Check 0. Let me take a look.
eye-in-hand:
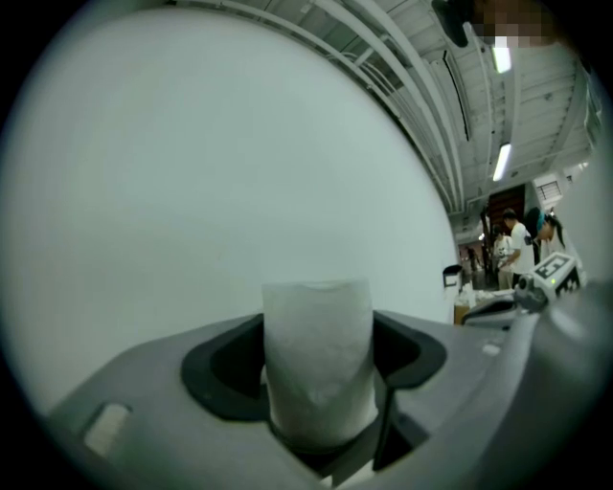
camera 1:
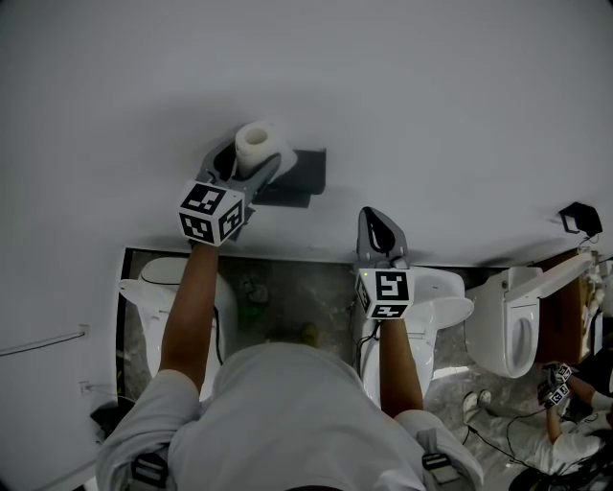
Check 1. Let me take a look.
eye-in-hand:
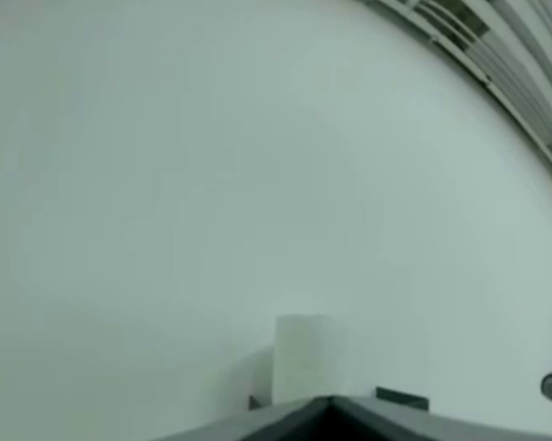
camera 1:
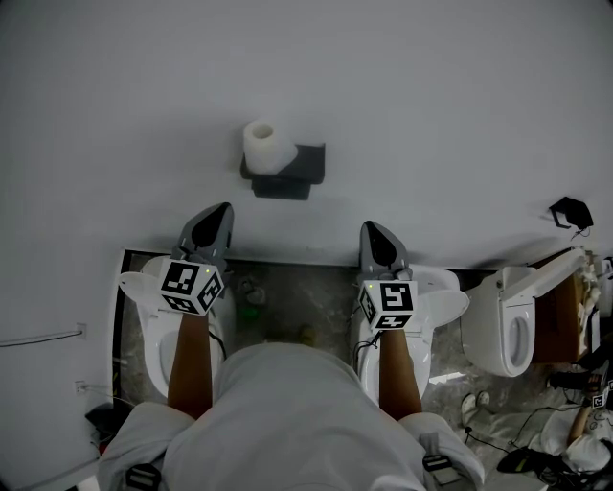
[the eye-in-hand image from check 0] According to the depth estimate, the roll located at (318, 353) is 8.1 cm from the camera.
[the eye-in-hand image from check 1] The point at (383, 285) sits 38.5 cm from the camera.
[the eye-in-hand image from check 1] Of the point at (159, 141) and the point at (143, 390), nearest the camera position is the point at (143, 390).
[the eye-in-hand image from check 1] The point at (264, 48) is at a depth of 53.1 cm.
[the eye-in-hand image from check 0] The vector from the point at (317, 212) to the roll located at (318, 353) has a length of 18.4 cm.
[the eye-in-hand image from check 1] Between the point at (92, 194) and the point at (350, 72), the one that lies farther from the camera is the point at (350, 72).
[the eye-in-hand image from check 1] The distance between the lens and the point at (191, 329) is 26.4 cm.
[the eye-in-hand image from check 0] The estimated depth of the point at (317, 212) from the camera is 22.2 cm.
